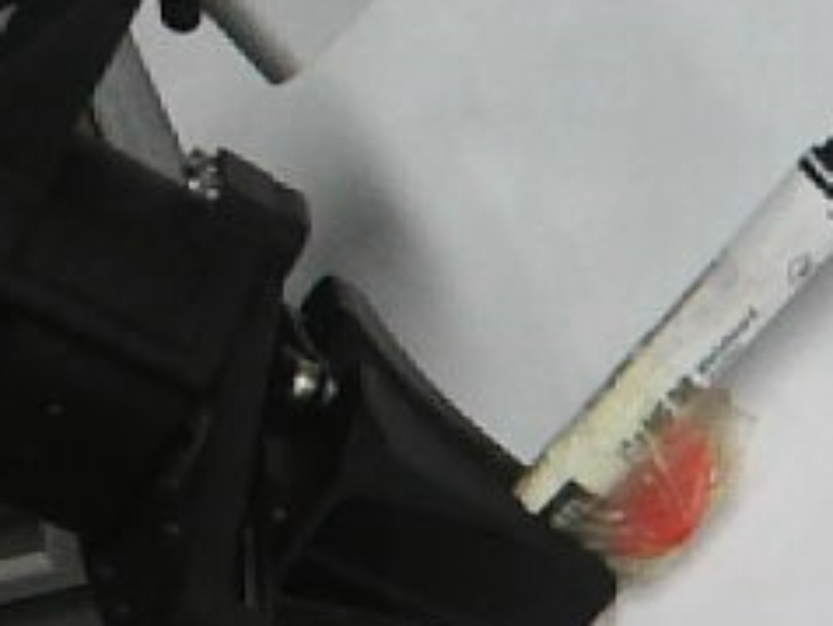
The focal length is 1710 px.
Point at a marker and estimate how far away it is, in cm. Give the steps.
Position in the image: (831, 183)
Opposite edges: (671, 308), (734, 363)
Apparent size = √((734 - 671)² + (363 - 308)²) = 84 px
True size ≈ 1.6 cm
Depth = focal length × true size / apparent size = 1710 × 1.6 / 84 = 32.6 cm
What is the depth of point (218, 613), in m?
0.259
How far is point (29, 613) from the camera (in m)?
1.388
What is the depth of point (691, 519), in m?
0.333
